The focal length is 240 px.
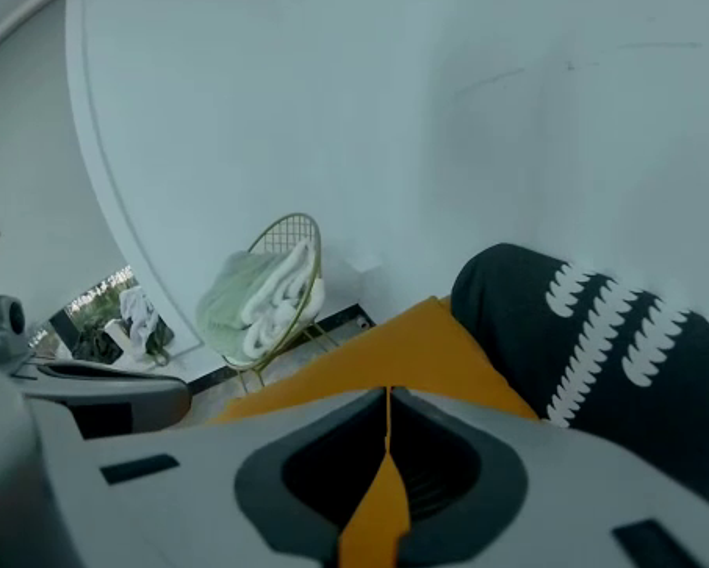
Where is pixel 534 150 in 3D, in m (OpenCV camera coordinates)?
(0.245, -0.187, 0.242)

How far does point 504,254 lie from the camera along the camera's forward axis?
34.9cm

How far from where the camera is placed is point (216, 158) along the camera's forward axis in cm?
86.3

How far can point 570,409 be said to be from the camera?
0.233 meters

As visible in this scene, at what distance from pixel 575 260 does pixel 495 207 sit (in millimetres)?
161

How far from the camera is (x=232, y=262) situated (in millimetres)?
884

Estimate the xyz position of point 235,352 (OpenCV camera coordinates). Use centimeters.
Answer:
(-31.2, 17.9, 59.1)

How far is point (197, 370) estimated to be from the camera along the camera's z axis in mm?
1215

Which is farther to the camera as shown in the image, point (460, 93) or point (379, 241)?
point (379, 241)

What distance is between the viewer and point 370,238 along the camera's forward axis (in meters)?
0.962

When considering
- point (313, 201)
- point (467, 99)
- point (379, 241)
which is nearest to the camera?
point (467, 99)

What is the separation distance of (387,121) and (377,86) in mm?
95

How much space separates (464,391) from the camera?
0.264m

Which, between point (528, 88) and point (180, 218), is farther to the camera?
point (180, 218)

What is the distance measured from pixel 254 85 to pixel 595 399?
53.23 inches

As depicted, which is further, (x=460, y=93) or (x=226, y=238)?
(x=226, y=238)

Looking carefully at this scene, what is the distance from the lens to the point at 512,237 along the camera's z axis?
343 millimetres

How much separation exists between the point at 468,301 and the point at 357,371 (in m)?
0.239

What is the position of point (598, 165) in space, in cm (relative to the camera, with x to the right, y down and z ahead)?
(28.3, -14.1, 17.0)

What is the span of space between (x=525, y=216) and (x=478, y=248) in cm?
13.3

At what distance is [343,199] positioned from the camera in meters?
1.060

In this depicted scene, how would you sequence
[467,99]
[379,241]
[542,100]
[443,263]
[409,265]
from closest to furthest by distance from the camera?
1. [542,100]
2. [467,99]
3. [443,263]
4. [409,265]
5. [379,241]

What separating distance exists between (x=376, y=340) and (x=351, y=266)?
861mm
